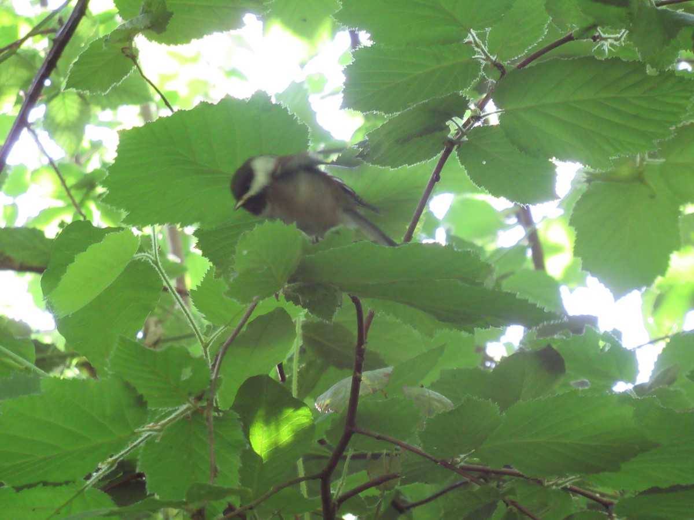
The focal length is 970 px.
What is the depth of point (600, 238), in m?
0.67
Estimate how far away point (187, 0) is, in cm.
58.8
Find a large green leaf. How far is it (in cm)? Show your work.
Pixel: (195, 159)
Endpoints: (107, 201), (292, 117)
Apparent size = √((292 − 107)² + (201 − 117)²) = 203 px
Actual size ≈ 10.7 cm
Distance = focal length × actual size / apparent size = 970 × 10.7 / 203 = 51.1 cm
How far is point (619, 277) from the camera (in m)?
0.69
